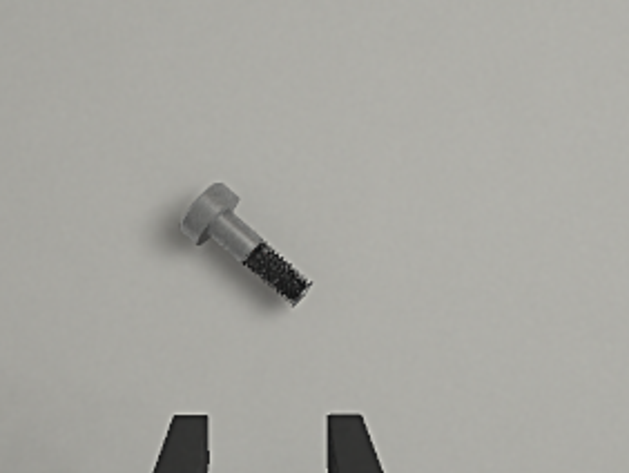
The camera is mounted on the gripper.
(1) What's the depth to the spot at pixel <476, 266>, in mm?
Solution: 303
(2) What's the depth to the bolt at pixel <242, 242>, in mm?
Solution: 290
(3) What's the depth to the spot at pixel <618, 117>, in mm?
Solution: 305
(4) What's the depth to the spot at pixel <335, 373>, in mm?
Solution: 302
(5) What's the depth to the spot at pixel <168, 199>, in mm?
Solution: 309
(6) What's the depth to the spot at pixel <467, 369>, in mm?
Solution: 300
